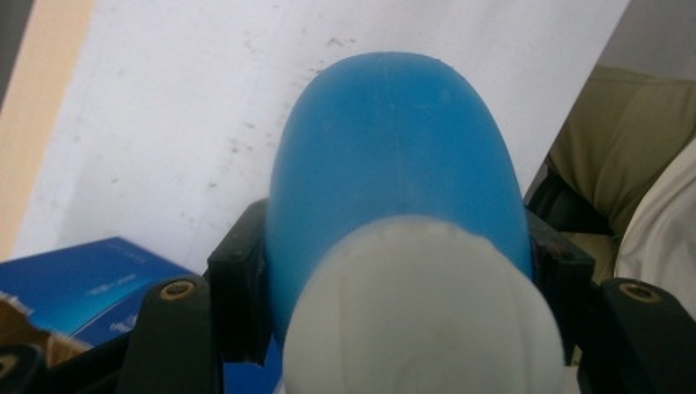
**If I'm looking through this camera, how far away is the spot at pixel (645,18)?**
942 millimetres.

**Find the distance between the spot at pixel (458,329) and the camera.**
51 millimetres.

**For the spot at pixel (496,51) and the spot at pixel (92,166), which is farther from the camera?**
The spot at pixel (92,166).

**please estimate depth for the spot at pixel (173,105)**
392 millimetres.

